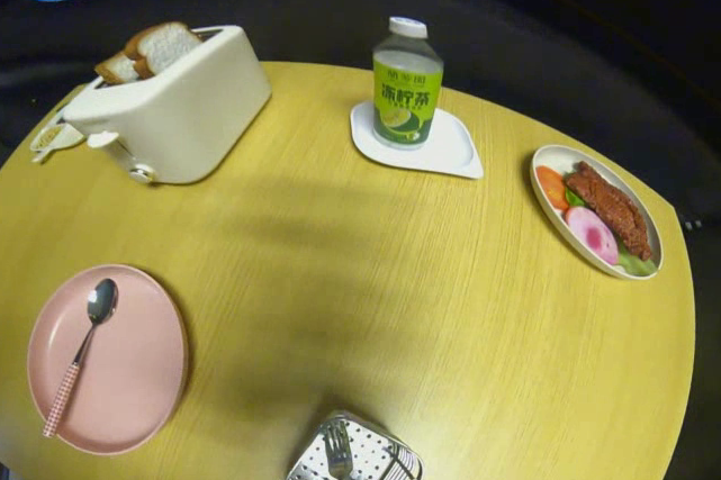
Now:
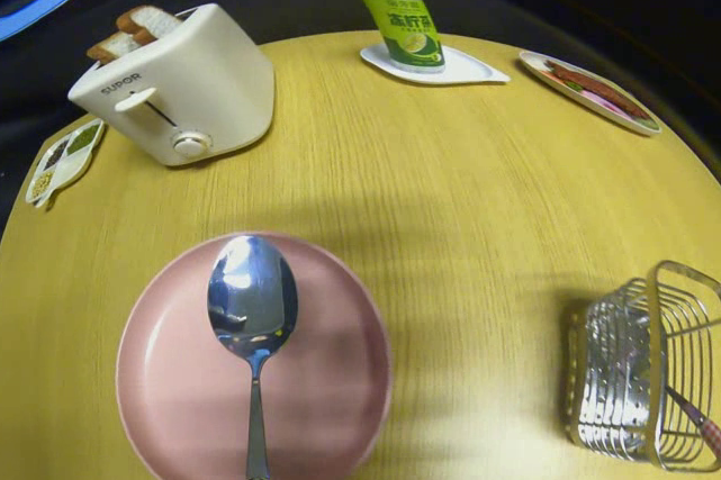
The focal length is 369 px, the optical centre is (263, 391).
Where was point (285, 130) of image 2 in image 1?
[224, 176]
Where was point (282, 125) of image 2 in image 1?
[227, 169]
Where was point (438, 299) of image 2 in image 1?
[236, 360]
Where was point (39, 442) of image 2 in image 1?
out of view
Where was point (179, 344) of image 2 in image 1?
[73, 328]
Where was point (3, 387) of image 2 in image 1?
out of view
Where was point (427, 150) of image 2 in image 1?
[315, 236]
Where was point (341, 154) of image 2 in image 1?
[247, 218]
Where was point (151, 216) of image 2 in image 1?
[100, 214]
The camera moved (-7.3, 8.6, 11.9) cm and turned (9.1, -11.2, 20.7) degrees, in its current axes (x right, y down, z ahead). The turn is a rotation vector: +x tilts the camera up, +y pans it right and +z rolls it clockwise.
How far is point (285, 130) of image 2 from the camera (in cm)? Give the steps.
Same point in image 1: (224, 176)
Lens distortion: too large to triangulate
Depth ≈ 26.0 cm
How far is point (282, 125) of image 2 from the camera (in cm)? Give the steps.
Same point in image 1: (227, 169)
Lens distortion: too large to triangulate
Depth ≈ 26.1 cm
